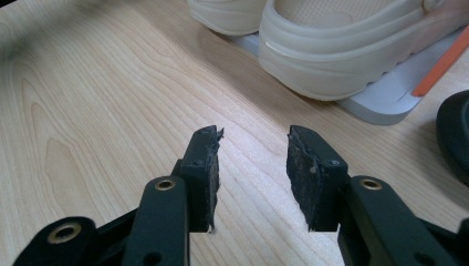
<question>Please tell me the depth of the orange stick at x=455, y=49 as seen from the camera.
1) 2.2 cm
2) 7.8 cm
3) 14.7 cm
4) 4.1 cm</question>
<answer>3</answer>
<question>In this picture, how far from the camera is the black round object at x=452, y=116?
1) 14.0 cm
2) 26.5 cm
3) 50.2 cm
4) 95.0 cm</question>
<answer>1</answer>
